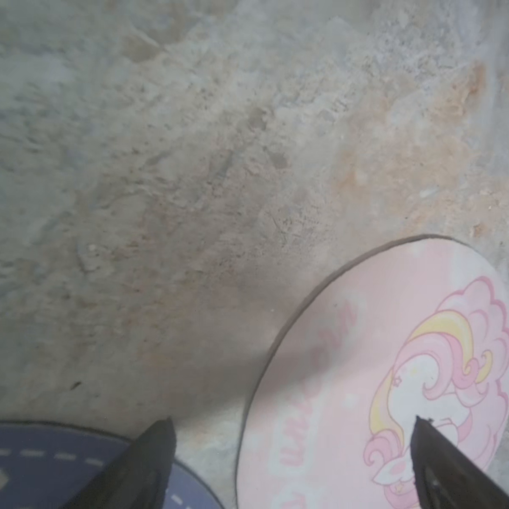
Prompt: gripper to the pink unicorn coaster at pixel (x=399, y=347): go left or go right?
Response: I'm going with right.

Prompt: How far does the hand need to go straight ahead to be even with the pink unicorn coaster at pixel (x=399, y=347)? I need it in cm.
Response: Around 3.8 cm to go.

